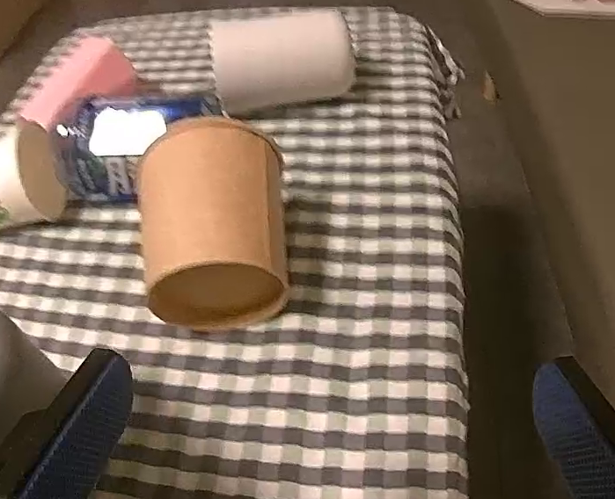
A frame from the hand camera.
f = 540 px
**Question:** depth of the point at (489, 88)
**Answer:** It's roughly 116.4 cm from the lens.

**Question:** How far is the point at (252, 112) from where the picture was taken?
**Answer:** The depth is 41.3 cm.

**Question:** distance from the point at (297, 433) to the point at (252, 112)?
**Answer:** About 25.3 cm.

**Question:** What's the camera depth reading for the point at (437, 370)?
**Answer:** Roughly 27.2 cm from the viewpoint.

**Question:** How far away does the point at (297, 433) sit from the point where this was shot?
**Answer:** About 25.9 cm.

**Question:** the camera and the point at (72, 306) more than 16 cm apart? Return a boolean.
**Answer:** true

